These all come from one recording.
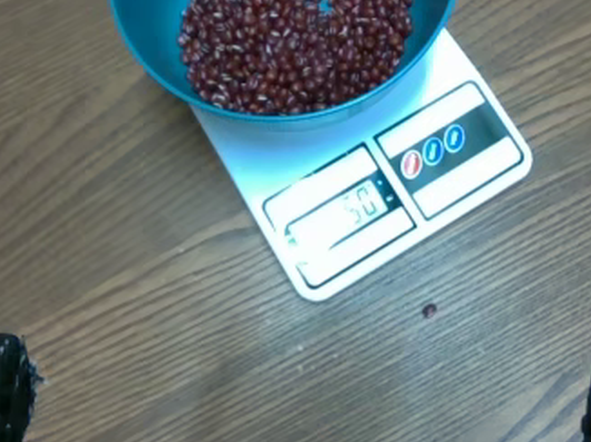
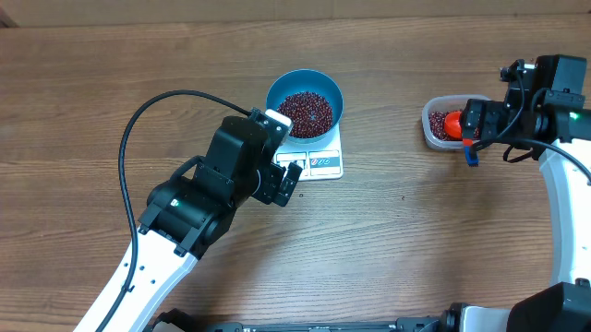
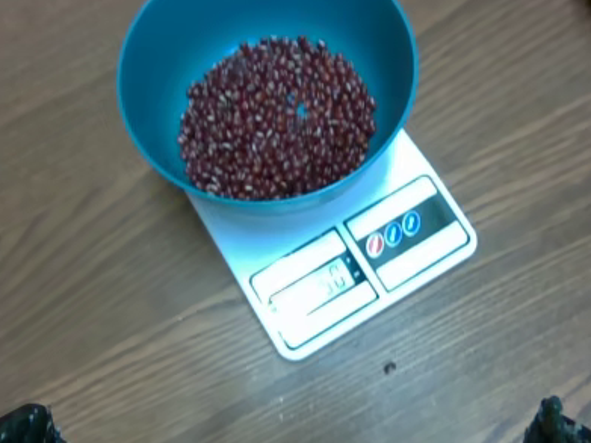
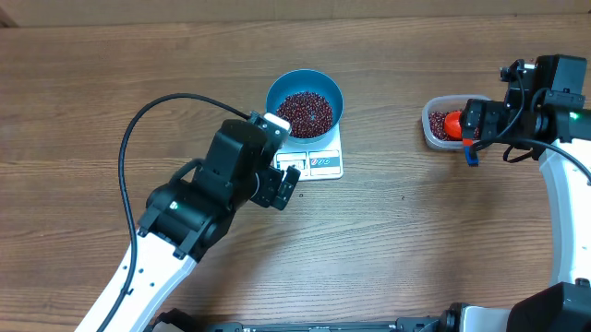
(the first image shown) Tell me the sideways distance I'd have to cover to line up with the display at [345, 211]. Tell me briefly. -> That's 1.4cm to the right.
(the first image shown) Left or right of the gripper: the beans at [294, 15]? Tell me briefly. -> Left, no doubt.
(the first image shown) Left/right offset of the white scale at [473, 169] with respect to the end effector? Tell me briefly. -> Something like 8.6cm to the right.
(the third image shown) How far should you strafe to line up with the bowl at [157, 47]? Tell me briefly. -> 8.5cm to the left or so.
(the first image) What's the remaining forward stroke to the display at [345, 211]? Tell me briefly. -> 20.8cm forward.
